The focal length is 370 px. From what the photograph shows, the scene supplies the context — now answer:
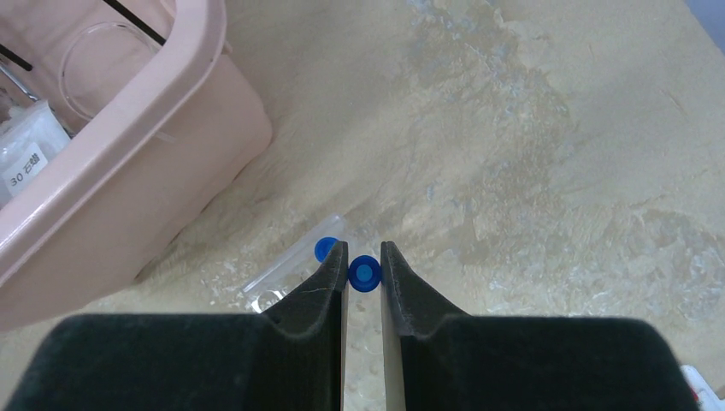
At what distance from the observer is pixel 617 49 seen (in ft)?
0.83

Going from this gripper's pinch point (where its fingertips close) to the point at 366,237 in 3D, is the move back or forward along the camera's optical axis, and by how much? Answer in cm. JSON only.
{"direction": "forward", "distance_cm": 10.7}

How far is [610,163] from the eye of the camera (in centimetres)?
24.8

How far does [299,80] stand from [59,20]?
0.20m

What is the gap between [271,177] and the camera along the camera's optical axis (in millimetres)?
265

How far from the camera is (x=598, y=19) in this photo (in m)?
0.26

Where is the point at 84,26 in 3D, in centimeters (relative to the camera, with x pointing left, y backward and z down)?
(22.1, -28.4, -14.4)

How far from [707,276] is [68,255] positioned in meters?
0.36

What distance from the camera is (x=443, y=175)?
256mm

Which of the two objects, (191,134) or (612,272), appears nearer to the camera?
(191,134)

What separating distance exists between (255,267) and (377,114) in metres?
0.14

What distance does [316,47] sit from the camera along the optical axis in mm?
271

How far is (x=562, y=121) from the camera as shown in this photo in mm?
253

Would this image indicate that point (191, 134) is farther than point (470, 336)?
Yes

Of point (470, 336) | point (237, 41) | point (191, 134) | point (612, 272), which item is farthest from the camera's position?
point (237, 41)

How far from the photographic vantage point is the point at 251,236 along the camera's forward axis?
263 mm

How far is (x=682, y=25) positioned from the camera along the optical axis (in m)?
0.25

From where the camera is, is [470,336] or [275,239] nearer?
[470,336]

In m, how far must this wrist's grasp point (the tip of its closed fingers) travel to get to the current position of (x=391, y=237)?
0.11

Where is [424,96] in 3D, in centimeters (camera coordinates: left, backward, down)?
(-3.9, -26.2, -8.1)

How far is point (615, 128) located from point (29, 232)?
0.31 m

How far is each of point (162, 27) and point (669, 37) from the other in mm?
362

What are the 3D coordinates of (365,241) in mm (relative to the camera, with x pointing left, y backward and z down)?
(3, -256, 20)

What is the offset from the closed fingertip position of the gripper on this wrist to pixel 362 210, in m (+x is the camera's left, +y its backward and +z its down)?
(0.004, -0.109, -0.016)

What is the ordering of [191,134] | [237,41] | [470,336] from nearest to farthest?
[470,336]
[191,134]
[237,41]

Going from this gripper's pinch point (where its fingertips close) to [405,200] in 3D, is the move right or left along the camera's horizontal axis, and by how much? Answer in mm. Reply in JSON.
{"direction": "right", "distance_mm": 27}

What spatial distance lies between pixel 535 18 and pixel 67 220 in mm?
295
